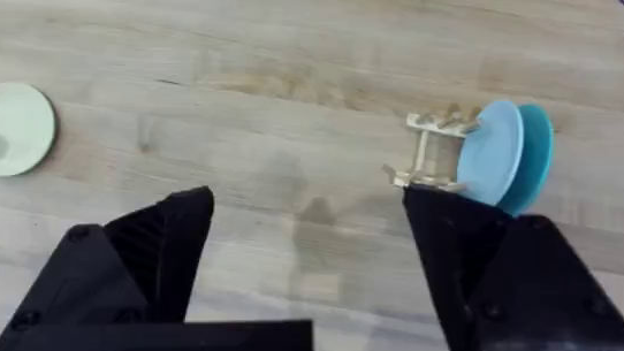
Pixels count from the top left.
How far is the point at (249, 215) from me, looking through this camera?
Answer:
48.7 centimeters
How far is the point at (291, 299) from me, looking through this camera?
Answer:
47.6 centimeters
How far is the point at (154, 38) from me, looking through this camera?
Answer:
51.3 centimeters
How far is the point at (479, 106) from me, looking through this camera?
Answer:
48.9 centimeters
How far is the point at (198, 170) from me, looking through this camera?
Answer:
49.5 centimeters
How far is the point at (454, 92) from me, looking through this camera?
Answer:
49.1 centimeters
